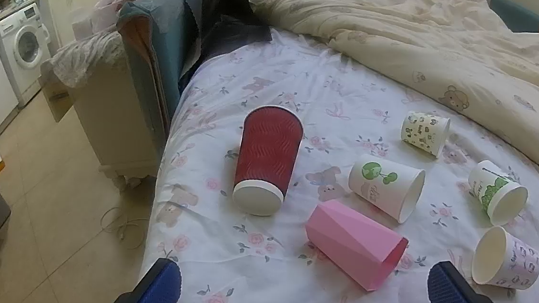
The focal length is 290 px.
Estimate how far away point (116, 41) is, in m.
0.563
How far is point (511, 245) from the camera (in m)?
0.254
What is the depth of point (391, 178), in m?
0.329
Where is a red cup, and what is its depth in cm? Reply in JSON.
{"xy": [271, 140], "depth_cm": 36.0}
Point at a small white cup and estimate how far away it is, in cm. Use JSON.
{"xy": [504, 260], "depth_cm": 24.7}
